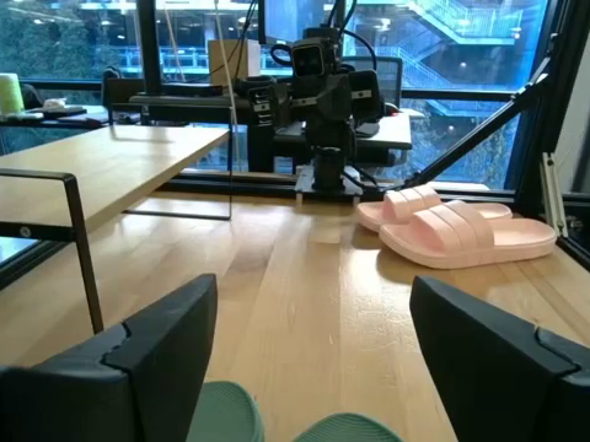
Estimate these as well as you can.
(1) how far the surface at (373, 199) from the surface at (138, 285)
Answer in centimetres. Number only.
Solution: 46.5
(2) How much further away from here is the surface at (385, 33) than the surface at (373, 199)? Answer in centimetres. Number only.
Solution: 161.5
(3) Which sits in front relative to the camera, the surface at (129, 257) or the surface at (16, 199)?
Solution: surface at (16, 199)
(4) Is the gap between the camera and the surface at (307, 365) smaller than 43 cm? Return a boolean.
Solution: True
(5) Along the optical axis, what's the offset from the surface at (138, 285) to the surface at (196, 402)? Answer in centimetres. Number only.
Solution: -36.8
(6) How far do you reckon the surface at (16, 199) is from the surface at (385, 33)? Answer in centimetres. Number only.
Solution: 248.7
